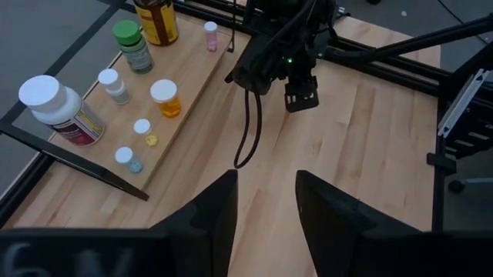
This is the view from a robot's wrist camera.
From the camera's view, which way should the white cap at (163,88) be slid if it is meant to get closer to the pale round cap at (41,91) sideways: left or right? Answer: Left
Starting at the pale round cap at (41,91) and applying the offset to the white cap at (163,88) twice, on which side of the white cap at (163,88) do you land, left or right? Answer: Right
To remove the white-capped bottle at (108,77) from the shot by discarding one half, left or right, which half goes? Answer: Left
